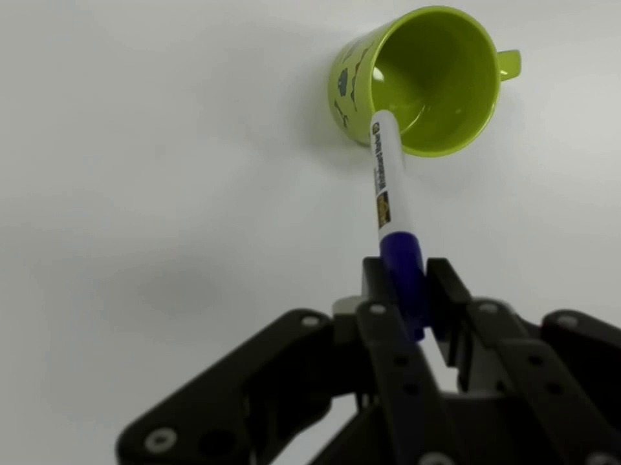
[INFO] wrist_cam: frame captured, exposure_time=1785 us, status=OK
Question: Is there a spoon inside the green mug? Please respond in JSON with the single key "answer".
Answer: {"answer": "no"}

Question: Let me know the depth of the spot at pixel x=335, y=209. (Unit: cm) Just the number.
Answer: 37.2

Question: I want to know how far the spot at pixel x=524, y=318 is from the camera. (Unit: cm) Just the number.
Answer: 43.4

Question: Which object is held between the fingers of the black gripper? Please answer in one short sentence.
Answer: A marker with a white barrel and a blue cap is held between the gripper's fingers.

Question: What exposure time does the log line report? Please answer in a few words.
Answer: 1785 us

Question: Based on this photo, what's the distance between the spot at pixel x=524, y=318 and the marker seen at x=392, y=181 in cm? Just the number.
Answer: 30.5

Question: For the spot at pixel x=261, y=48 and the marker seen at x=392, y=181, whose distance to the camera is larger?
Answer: spot at pixel x=261, y=48

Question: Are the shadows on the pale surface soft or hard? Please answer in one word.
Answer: Soft

